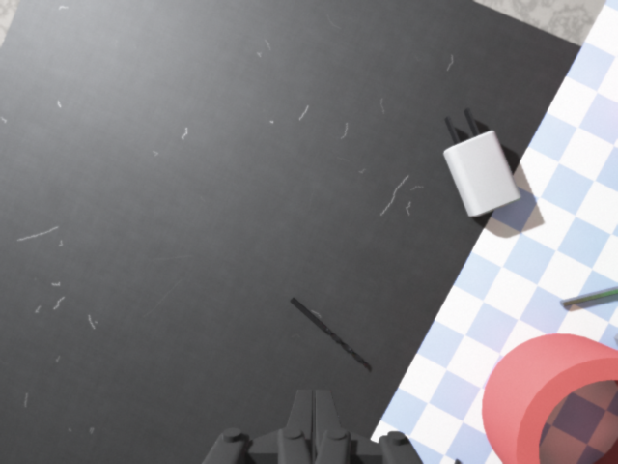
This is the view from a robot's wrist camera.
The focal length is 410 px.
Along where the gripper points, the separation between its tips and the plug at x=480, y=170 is 0.10 m.
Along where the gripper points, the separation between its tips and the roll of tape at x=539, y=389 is 0.07 m.
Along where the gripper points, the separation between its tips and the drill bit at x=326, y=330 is 0.12 m.
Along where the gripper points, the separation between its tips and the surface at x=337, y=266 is 0.12 m.
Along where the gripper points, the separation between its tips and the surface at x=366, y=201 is 0.12 m.
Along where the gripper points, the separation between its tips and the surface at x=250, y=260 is 0.13 m.
